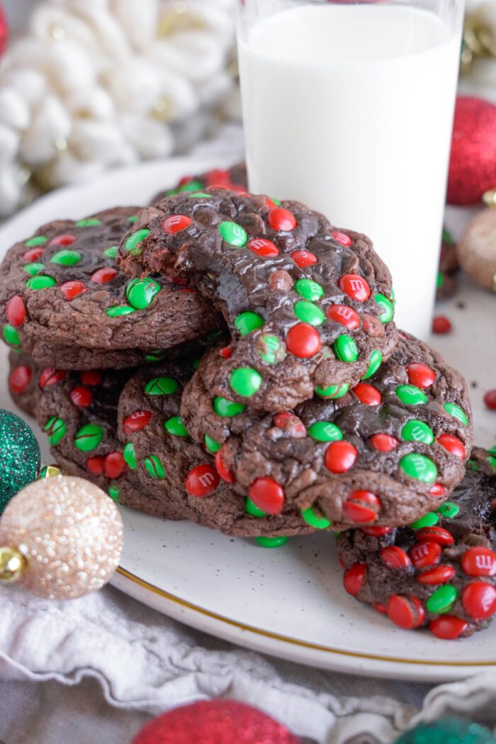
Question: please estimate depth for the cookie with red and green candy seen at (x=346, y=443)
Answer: I'd estimate 40.0 cm.

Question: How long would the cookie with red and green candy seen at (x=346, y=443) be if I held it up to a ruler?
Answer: around 8.4 cm

